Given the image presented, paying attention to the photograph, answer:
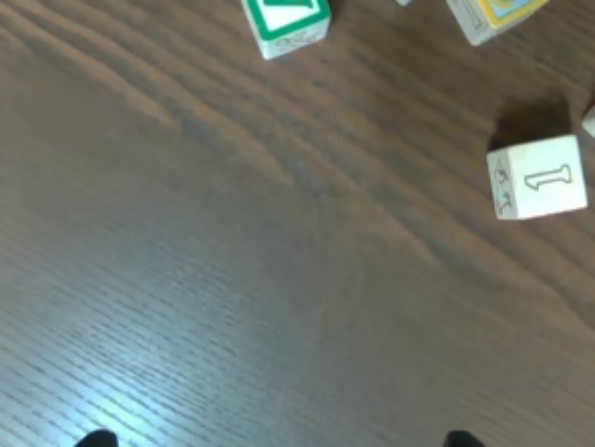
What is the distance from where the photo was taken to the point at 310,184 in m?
0.298

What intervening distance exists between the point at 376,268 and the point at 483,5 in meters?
0.120

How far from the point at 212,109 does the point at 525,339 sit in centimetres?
17.7

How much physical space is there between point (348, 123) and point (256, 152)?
4.4 cm

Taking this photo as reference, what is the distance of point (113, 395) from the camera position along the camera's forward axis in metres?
0.296

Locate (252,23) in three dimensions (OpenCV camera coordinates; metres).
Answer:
(-0.019, -0.083, 0.273)

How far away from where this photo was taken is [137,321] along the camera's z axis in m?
0.296

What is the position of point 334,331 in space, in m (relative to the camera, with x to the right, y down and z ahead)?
(0.017, 0.049, 0.299)

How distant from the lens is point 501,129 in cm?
30.0

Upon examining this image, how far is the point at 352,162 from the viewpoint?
0.298 meters

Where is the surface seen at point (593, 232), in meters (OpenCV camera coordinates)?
(0.134, 0.004, 0.301)

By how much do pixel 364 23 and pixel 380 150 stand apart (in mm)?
57

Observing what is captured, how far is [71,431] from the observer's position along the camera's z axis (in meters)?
0.296

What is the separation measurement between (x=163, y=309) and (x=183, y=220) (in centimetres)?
4.2

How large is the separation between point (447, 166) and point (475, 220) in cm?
2.8

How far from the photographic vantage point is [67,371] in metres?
0.296

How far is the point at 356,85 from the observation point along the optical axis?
11.73 inches

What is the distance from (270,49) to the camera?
280 mm
